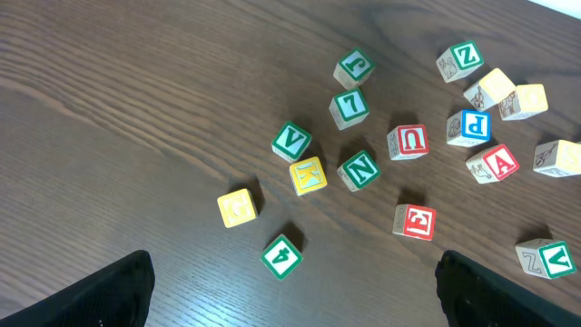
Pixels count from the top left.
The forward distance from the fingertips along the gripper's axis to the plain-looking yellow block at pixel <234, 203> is 16.6 centimetres.
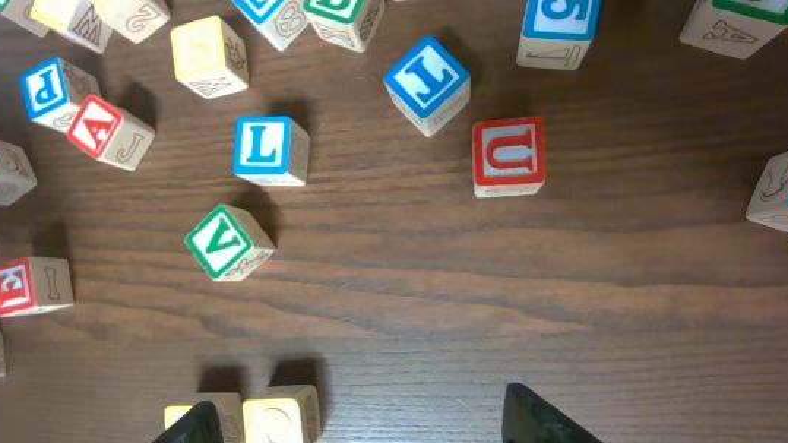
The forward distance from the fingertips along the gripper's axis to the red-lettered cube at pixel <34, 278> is 17.3 centimetres.
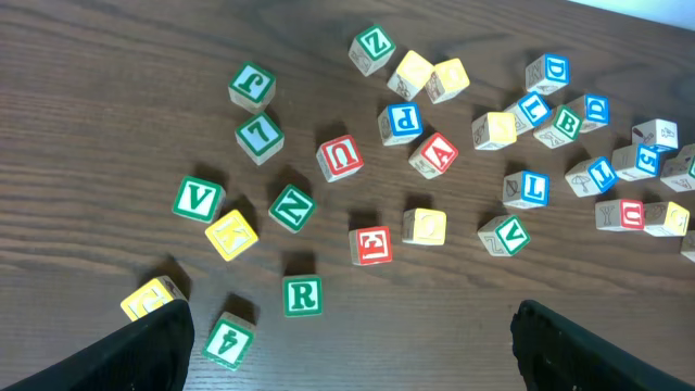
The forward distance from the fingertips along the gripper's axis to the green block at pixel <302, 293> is 14.7 centimetres.
